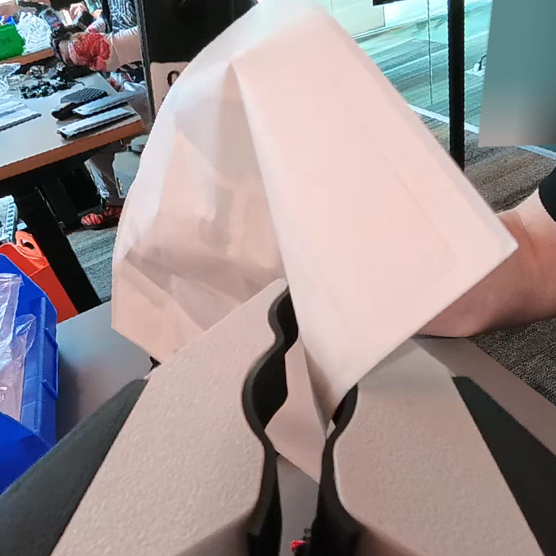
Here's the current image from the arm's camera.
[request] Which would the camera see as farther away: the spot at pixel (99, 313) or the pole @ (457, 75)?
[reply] the pole @ (457, 75)
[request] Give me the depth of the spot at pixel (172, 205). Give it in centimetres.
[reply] 14.4 cm
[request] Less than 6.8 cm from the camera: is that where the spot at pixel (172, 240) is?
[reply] no
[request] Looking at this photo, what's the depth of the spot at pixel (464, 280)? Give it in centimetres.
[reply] 8.3 cm
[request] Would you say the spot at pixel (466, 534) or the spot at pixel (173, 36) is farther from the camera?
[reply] the spot at pixel (173, 36)
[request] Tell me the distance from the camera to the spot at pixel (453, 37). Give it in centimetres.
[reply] 84.8 cm
